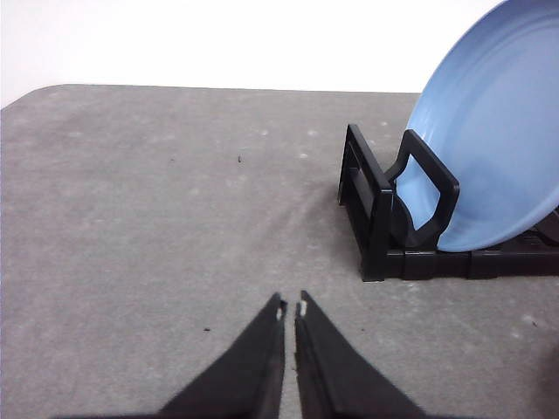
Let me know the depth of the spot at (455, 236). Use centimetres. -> 29.6 cm or so.
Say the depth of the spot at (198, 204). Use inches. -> Roughly 15.1 in.
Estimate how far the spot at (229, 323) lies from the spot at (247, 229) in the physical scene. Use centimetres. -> It's about 10.7 cm.
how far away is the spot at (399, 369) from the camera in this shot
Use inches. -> Estimated at 9.3 in.
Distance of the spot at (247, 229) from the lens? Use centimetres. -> Around 35.2 cm.
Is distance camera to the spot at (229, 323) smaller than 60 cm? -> Yep
